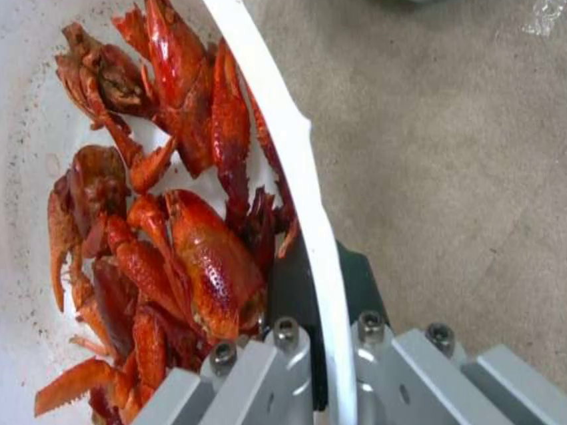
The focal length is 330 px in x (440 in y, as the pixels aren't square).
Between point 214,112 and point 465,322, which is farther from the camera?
point 465,322

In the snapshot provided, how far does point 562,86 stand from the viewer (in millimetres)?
594

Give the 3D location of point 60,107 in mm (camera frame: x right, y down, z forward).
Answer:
(-124, -44, 184)

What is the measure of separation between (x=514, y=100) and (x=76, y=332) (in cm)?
74.5

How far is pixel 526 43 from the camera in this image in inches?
24.20

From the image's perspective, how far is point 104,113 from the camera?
0.16 m

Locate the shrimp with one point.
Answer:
(194,248)

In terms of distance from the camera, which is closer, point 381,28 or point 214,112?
point 214,112

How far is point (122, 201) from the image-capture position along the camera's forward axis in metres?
0.17

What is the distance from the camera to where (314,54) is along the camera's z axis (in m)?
0.79

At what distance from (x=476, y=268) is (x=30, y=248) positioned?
72.4 centimetres

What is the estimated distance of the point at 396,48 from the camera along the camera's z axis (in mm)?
712

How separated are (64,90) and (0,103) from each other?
30 millimetres

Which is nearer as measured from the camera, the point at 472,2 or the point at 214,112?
the point at 214,112

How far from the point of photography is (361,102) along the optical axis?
75.4 centimetres

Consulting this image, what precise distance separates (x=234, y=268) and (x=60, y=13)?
0.13 metres

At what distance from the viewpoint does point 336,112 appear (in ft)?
2.56

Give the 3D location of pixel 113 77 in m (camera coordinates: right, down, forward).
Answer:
(-0.083, -0.049, 0.162)
